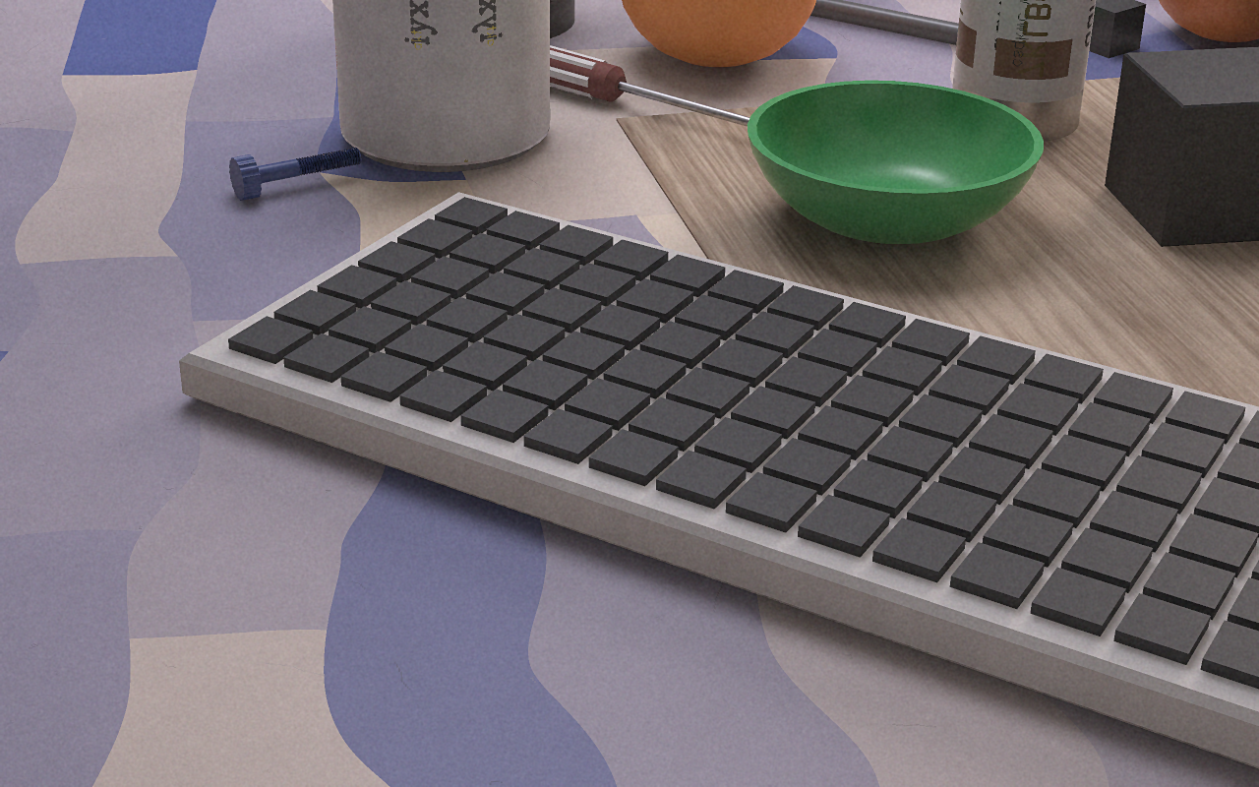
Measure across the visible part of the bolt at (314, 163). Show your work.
Physical span ≈ 4.5 cm
Opposite edges: (231, 180), (360, 154)
Span in the image = sqrt((360 - 231)^2 + (180 - 154)^2) = 132 px
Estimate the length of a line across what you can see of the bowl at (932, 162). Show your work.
Physical span ≈ 8.7 cm
Opposite edges: (757, 162), (1038, 162)
Span in the image = 1038 - 757 = 281 px
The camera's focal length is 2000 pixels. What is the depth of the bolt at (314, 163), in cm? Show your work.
Distance from the camera = focal length * physical span / span in the image = 2000 * 4.5 / 132 = 68.2 cm
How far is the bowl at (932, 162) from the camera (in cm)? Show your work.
Distance from the camera = focal length * physical span / span in the image = 2000 * 8.7 / 281 = 61.9 cm
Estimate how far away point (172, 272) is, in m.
0.611
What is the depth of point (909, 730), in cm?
42.7
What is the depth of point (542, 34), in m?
0.679
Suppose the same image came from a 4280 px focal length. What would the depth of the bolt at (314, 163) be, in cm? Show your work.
Distance from the camera = focal length * physical span / span in the image = 4280 * 4.5 / 132 = 145.9 cm
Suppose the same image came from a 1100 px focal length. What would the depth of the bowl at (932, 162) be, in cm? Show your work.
Distance from the camera = focal length * physical span / span in the image = 1100 * 8.7 / 281 = 34.1 cm
